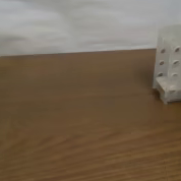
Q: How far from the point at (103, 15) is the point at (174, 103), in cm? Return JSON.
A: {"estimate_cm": 22.5}
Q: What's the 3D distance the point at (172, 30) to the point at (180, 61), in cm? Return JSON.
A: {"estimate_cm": 4.5}
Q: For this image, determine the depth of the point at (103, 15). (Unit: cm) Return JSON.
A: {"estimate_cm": 60.8}
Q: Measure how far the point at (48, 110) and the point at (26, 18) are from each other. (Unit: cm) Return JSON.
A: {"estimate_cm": 21.4}
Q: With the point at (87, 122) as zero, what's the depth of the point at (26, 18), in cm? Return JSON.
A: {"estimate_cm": 16.2}
